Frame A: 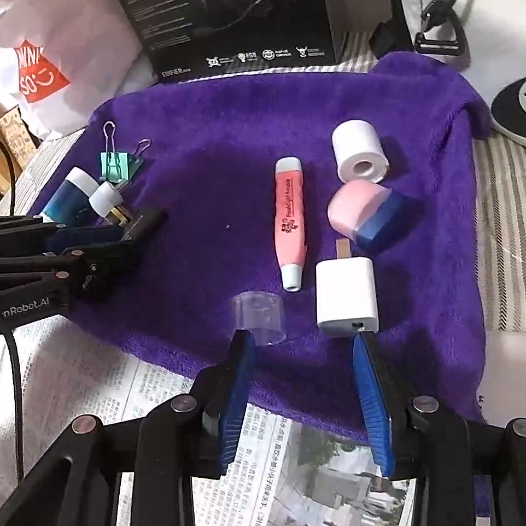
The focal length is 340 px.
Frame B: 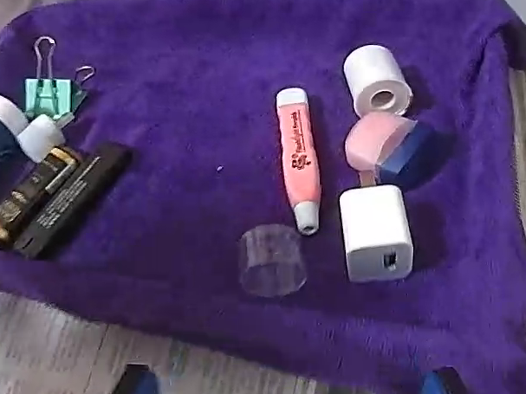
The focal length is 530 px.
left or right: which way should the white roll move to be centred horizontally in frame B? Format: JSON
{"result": "left"}
